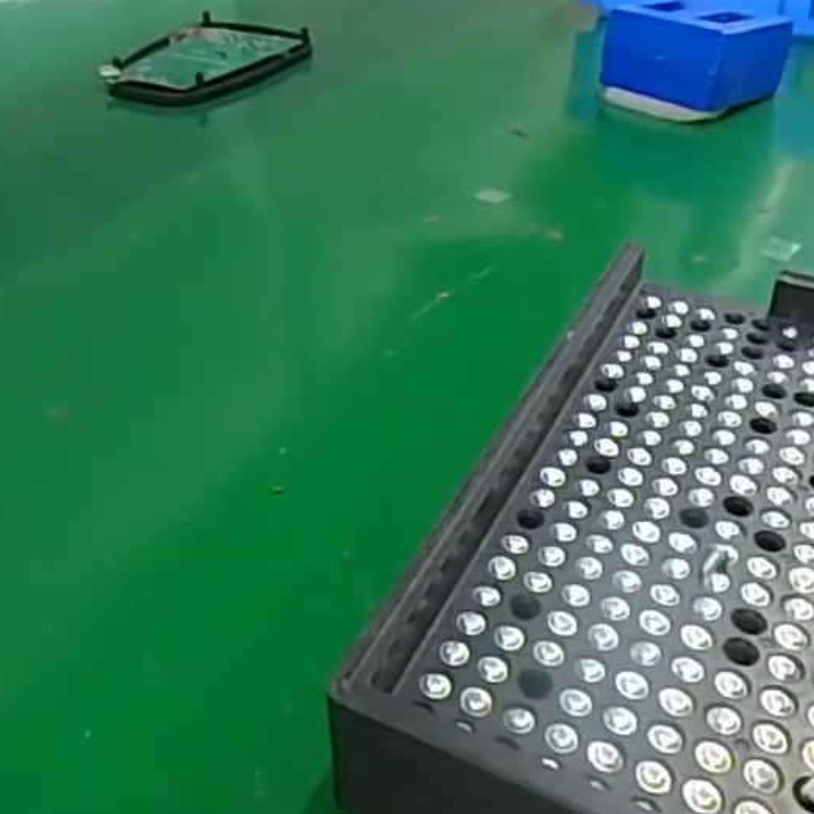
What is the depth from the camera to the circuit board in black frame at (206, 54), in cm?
42.1
